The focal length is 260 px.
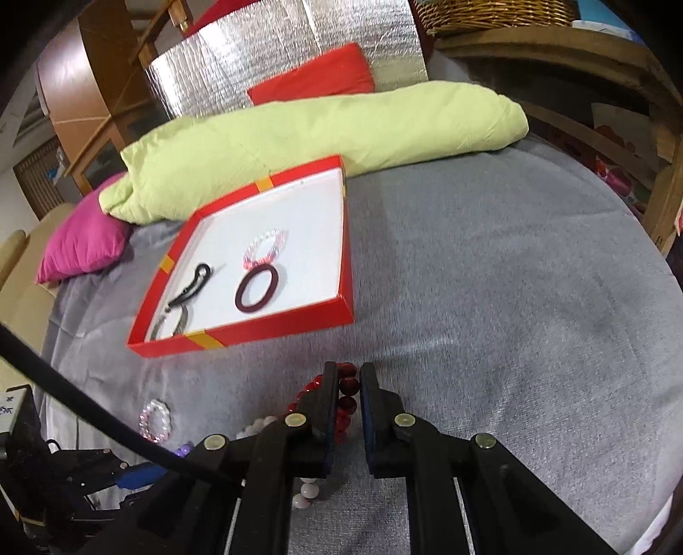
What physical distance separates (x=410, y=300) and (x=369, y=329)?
0.038 metres

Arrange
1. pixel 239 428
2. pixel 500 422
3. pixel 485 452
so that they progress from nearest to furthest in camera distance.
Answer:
pixel 485 452 → pixel 500 422 → pixel 239 428

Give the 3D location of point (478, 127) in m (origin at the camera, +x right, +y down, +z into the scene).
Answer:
(0.187, -0.246, 0.276)

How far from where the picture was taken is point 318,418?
0.081m

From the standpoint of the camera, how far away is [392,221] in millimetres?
257

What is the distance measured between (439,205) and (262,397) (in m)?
0.250

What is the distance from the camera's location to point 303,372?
17.6 centimetres

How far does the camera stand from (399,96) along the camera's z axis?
11.95 inches

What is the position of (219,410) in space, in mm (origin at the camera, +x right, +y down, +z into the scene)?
(-98, 84, 173)

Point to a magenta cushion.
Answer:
(81, 243)

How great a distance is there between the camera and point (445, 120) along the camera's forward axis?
0.280m

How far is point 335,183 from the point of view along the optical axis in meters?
0.328

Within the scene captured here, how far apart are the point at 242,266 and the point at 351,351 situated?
16.7cm

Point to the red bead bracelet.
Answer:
[348, 384]

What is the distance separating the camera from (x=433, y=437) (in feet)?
0.231

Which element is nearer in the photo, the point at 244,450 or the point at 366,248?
the point at 244,450

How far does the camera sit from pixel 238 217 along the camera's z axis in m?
0.355

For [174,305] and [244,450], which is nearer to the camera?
[244,450]

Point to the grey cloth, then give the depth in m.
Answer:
(490, 278), 0.184 m
